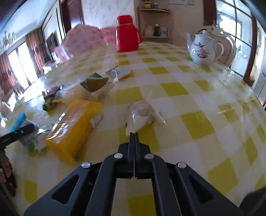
Could you check which is nearer to the camera, the surface at <113, 124> or the surface at <70, 58>? Answer: Pretty sure it's the surface at <113, 124>.
Could you check which is nearer to the camera, the surface at <113, 121> or the surface at <156, 38>? Answer: Pretty sure it's the surface at <113, 121>.
Could you check which is nearer to the camera, the surface at <80, 50> or the surface at <174, 64>? Answer: Pretty sure it's the surface at <174, 64>.
Depth reading at the surface at <144, 141> (centimeters)? Answer: Looks like 14.4 cm.
What distance separates the surface at <144, 141> from the surface at <156, 38> (centimeters)? Answer: I'd say 125.5 cm.
